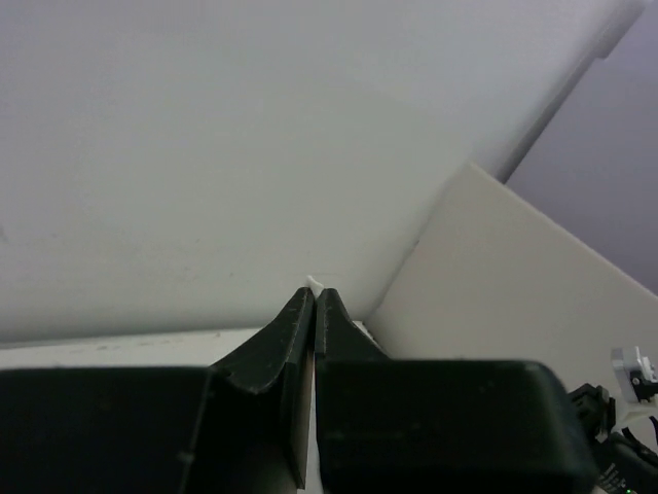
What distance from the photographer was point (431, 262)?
1.07 meters

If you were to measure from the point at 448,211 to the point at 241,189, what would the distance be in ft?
1.80

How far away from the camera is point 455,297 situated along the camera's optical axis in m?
1.01

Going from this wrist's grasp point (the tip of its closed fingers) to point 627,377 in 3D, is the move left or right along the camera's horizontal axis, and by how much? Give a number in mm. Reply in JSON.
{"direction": "right", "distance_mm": 278}

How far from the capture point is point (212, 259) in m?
0.81

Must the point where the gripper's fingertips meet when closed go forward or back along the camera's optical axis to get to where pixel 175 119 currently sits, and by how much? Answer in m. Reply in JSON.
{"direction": "forward", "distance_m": 0.460}

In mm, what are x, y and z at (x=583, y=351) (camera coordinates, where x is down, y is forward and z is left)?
(193, 777, -492)

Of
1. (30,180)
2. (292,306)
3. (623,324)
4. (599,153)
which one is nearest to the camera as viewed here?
(292,306)

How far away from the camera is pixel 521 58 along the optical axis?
0.86m

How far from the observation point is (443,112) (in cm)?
85.6

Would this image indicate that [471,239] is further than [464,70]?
Yes

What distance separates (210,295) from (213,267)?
8.1 centimetres

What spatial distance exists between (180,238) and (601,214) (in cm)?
88.2

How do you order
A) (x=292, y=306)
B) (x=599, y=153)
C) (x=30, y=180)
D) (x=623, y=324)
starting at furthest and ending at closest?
(x=599, y=153) → (x=623, y=324) → (x=30, y=180) → (x=292, y=306)

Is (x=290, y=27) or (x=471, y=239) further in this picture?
(x=471, y=239)

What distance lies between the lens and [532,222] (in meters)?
0.86

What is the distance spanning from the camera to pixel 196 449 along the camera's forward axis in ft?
0.11

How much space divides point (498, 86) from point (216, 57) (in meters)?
0.62

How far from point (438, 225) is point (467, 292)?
19.0cm

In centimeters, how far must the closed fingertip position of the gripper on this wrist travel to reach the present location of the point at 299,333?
5.0

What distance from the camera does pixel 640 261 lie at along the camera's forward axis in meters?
0.81

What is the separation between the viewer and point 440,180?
991 millimetres

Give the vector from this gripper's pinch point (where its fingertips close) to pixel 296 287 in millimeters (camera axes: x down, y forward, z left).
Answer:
(70, 842, 81)

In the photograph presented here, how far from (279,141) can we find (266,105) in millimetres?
71

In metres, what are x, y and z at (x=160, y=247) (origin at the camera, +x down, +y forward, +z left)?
(-0.009, 0.739, 0.315)

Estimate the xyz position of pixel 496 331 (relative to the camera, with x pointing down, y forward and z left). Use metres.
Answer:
(0.183, 0.922, -0.379)

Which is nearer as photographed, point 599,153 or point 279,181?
point 279,181
